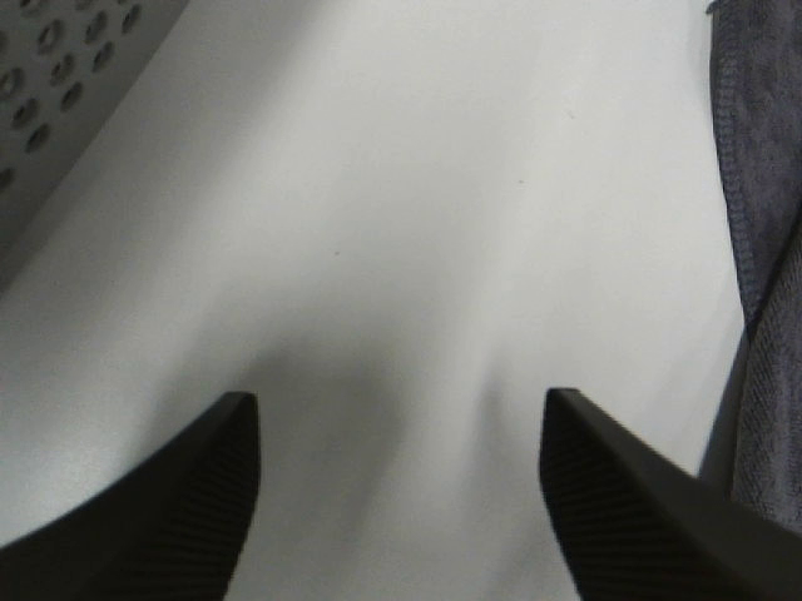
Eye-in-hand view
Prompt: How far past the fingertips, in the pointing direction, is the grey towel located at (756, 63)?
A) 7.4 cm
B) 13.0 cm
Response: B) 13.0 cm

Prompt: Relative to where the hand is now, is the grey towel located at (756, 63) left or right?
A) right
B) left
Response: A) right

